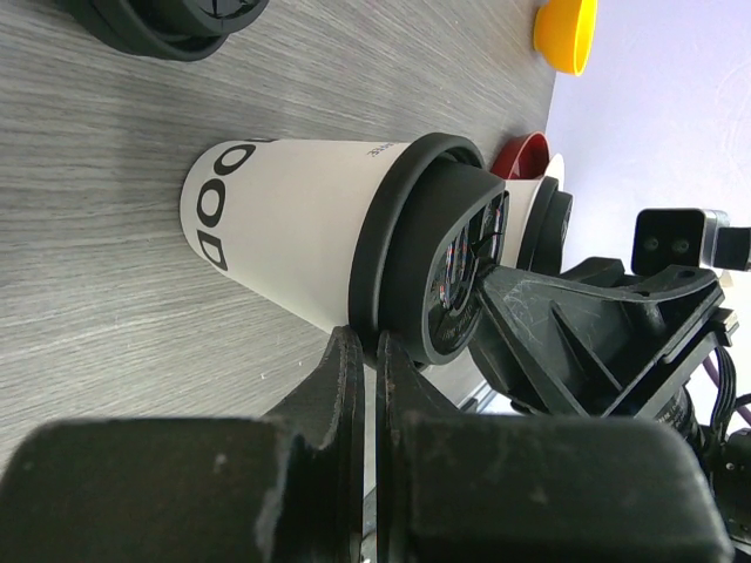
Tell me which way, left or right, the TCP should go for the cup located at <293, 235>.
left
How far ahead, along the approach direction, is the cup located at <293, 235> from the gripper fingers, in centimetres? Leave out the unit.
3.1
